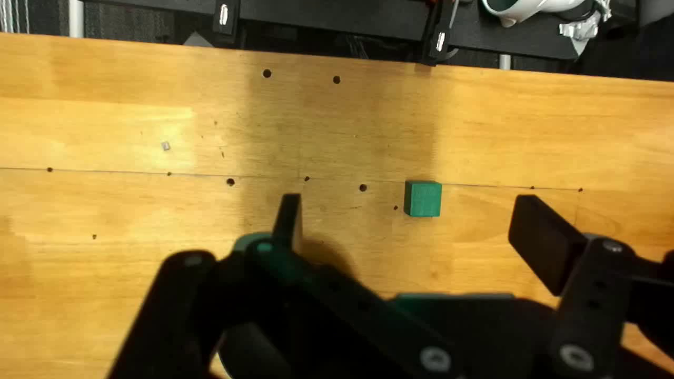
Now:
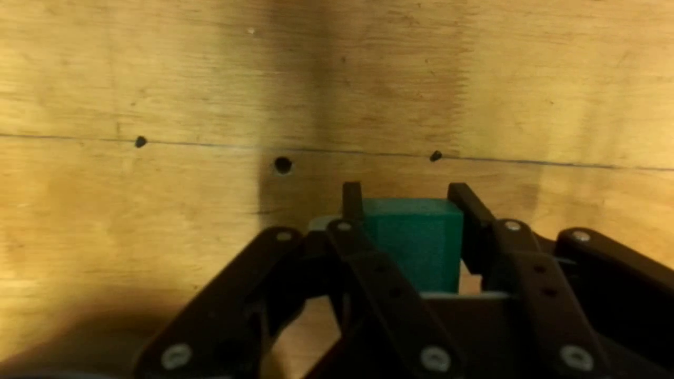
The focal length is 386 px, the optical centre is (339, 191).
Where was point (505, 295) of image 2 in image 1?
on the gripper
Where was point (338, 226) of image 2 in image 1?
on the gripper
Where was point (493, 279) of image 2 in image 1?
on the gripper
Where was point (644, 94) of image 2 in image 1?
[513, 175]
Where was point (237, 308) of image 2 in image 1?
on the gripper
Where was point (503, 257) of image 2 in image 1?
on the gripper
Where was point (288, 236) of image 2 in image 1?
on the gripper
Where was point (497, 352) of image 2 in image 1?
on the gripper
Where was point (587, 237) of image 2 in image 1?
on the gripper
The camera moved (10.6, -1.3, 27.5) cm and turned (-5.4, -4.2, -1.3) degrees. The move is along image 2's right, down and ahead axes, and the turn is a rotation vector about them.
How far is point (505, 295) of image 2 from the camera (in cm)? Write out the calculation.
In image 1: it moves with the camera, so can't triangulate
Estimated depth ≈ 9.8 cm
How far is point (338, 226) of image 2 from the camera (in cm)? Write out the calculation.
In image 1: it moves with the camera, so can't triangulate
Estimated depth ≈ 12.5 cm
